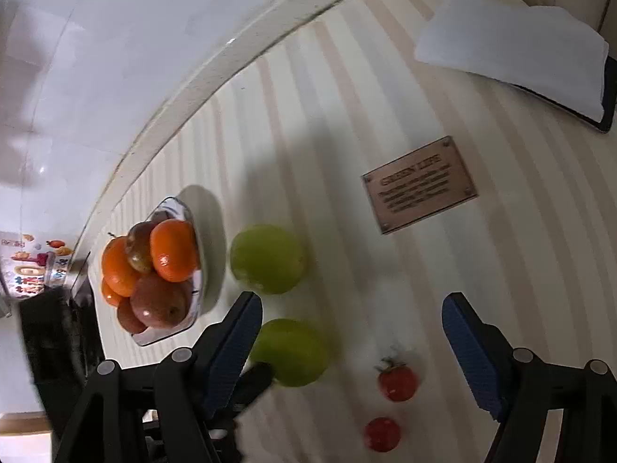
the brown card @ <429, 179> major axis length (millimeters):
73
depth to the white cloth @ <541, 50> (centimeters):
15.3
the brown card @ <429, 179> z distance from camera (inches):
7.9
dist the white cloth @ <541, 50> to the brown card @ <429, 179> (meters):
0.138
